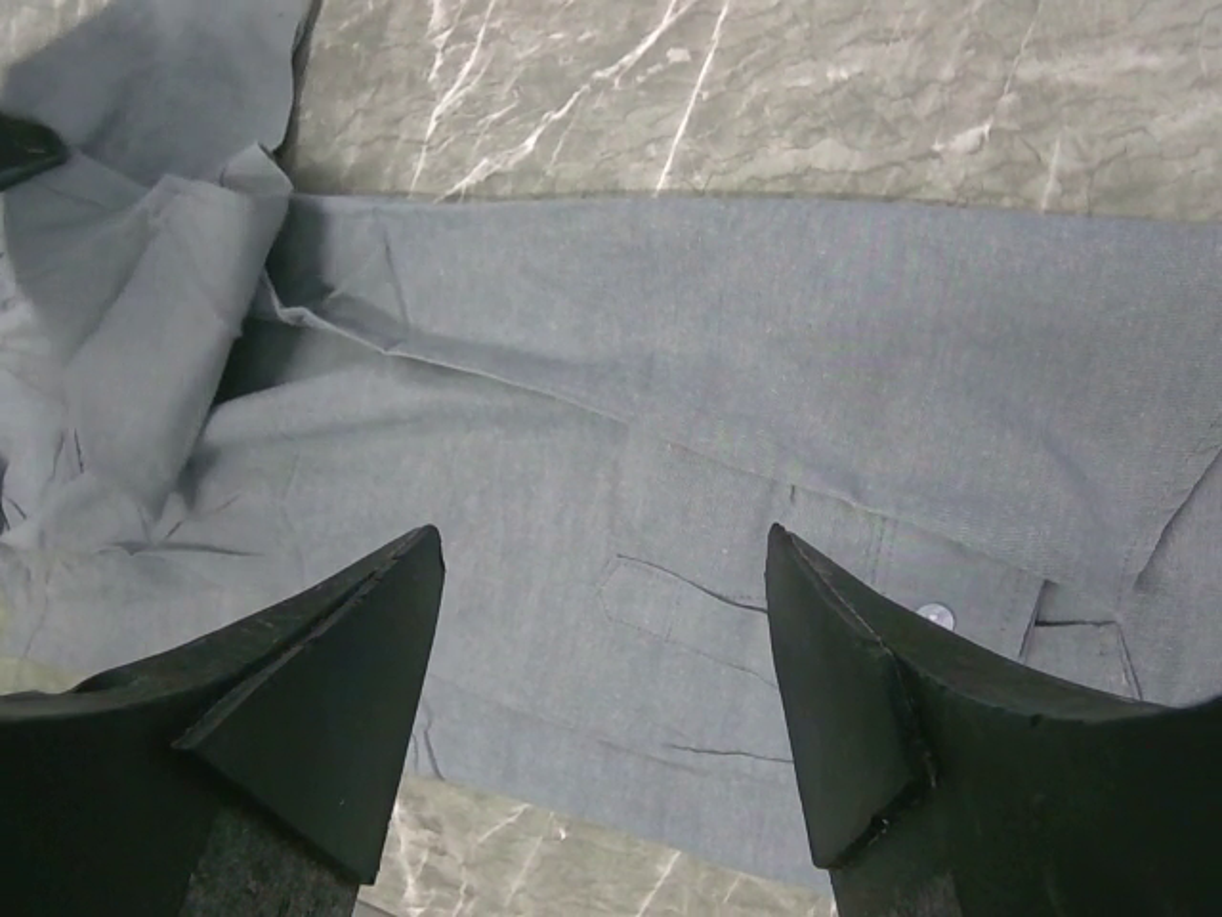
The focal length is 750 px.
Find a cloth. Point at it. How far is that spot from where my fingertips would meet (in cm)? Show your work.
Where the fingertips would meet: at (599, 548), depth ≈ 14.9 cm
Cloth: at (600, 390), depth ≈ 29.2 cm
Forward = object depth − fingertip depth = 29.2 − 14.9 = 14.3 cm
Right of the fingertips ≈ -0.5 cm
Down from the fingertips ≈ -4.3 cm
Distance = √(forward² + right² + down²) = √(14.3² + (-0.5)² + (-4.3)²) = 14.9 cm
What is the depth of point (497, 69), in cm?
30.0
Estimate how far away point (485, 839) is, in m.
0.335
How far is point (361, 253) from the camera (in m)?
0.322
